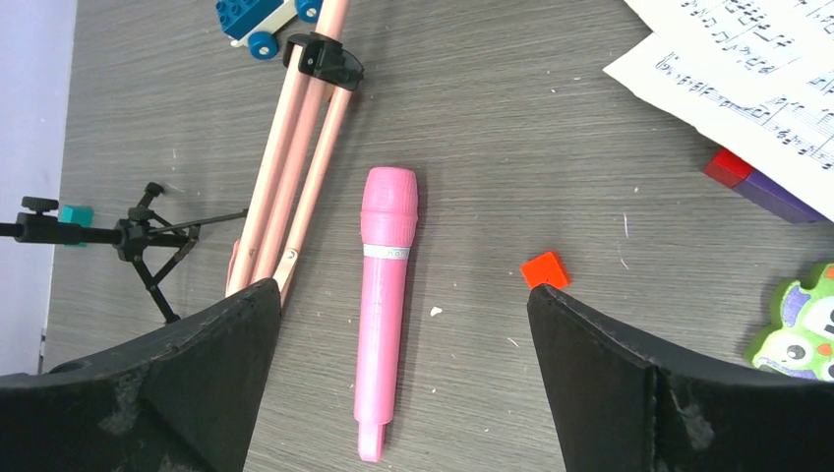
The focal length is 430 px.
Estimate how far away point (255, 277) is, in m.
0.356
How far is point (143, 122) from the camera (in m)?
0.524
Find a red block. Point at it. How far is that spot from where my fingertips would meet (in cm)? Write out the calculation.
Where the fingertips would meet: at (403, 293), depth ≈ 14.9 cm
Red block: at (544, 268), depth ≈ 28.5 cm
Forward = object depth − fingertip depth = 28.5 − 14.9 = 13.6 cm
Right of the fingertips ≈ 9.2 cm
Down from the fingertips ≈ 0.0 cm
Distance = √(forward² + right² + down²) = √(13.6² + 9.2² + 0.0²) = 16.4 cm
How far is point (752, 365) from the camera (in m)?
0.241
